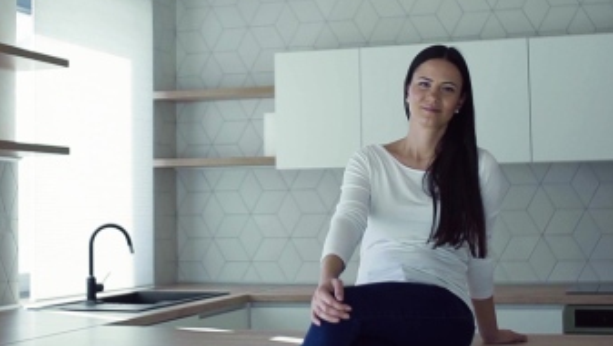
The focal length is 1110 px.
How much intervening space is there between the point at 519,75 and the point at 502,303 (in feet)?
3.11

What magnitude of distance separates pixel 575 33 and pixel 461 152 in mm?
2637

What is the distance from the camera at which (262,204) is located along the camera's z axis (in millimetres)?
5410

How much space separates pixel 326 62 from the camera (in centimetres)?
488

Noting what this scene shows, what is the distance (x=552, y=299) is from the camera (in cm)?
443

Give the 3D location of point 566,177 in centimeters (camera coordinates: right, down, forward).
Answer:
(116, 2, 499)

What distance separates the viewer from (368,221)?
8.58 ft

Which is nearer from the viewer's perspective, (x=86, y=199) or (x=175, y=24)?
(x=86, y=199)

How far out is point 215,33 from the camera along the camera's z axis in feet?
18.0

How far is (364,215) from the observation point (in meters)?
2.55

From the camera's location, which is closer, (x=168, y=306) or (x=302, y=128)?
(x=168, y=306)

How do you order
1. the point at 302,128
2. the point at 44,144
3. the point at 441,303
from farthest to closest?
the point at 302,128 > the point at 44,144 > the point at 441,303

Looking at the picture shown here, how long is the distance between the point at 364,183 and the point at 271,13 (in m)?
2.94

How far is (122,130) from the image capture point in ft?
16.3

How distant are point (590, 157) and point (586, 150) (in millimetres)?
33

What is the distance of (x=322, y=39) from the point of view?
5.32 meters

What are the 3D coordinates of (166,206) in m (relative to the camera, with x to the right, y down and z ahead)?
(-0.69, 0.17, 5.47)

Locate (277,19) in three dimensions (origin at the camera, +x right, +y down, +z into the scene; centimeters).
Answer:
(-14, -75, 539)

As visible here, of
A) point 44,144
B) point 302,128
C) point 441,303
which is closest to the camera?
point 441,303

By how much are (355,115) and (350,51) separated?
0.92 ft

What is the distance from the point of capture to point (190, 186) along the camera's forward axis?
5.55m

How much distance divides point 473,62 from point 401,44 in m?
0.58
